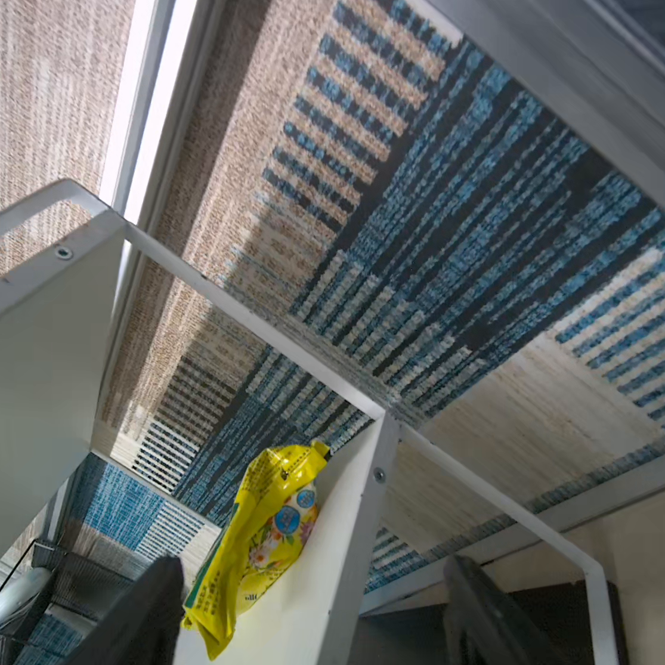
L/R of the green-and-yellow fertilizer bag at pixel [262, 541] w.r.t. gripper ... Left
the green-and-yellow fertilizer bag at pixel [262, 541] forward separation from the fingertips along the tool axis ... 0.083 m
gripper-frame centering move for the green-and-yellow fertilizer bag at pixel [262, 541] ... Left by 0.028 m / down by 0.086 m
